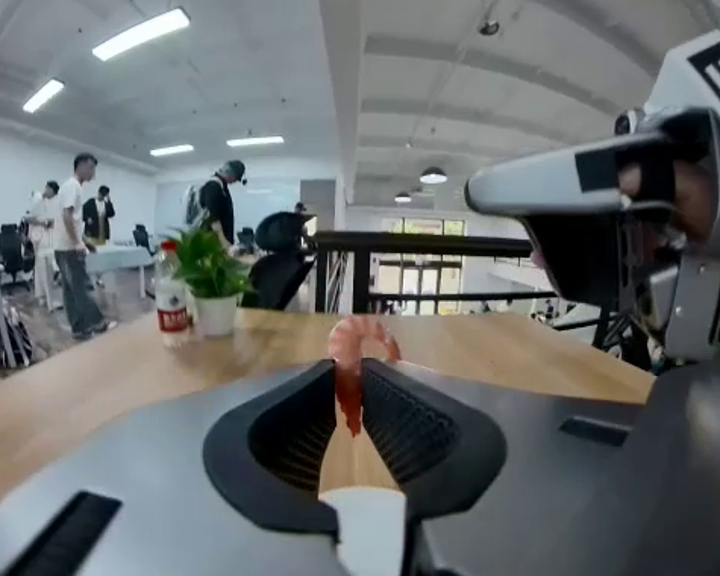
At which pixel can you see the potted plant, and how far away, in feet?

[211, 272], 1.4 ft

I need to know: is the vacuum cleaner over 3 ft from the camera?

not in view

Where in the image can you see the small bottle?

[172, 306]

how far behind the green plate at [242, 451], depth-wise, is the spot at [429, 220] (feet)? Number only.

not in this picture

